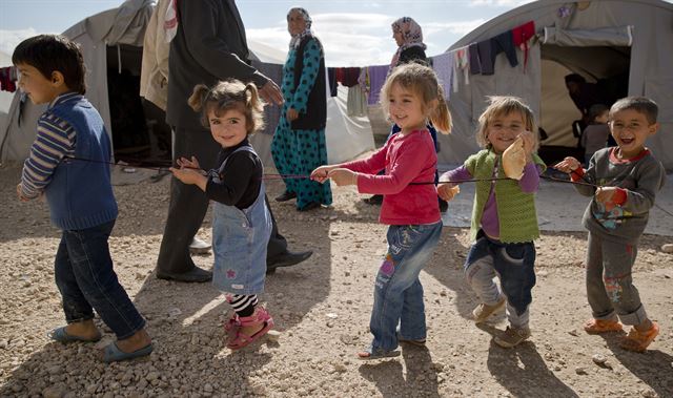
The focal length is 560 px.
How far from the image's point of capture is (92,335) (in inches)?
112

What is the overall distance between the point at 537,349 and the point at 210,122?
2.06 meters

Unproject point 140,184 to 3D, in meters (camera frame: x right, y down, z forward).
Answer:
(-2.75, -0.21, 7.87)

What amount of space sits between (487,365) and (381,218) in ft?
3.05

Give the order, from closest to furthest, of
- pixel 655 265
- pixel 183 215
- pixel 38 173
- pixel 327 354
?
pixel 38 173 → pixel 327 354 → pixel 183 215 → pixel 655 265

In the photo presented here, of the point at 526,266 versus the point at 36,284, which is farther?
the point at 36,284

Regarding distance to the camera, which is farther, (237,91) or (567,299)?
(567,299)

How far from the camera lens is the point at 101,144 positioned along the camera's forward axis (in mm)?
2543

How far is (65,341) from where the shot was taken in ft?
9.35

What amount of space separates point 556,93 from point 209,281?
933 cm

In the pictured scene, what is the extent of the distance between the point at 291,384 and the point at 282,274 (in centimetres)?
145

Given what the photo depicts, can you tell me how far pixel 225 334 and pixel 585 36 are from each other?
742 cm

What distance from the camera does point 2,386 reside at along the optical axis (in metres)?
2.49

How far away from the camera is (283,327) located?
3137mm

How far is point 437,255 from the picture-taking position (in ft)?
15.4

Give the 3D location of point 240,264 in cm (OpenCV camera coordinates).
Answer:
(-46, 31, 266)

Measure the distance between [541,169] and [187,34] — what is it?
215 centimetres

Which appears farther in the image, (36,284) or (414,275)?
(36,284)

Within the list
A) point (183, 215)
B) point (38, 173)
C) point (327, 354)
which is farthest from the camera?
point (183, 215)

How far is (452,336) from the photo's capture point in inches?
123

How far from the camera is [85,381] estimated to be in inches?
100

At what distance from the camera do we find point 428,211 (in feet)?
8.43

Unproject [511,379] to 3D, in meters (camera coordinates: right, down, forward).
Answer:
(0.84, 0.86, 2.68)
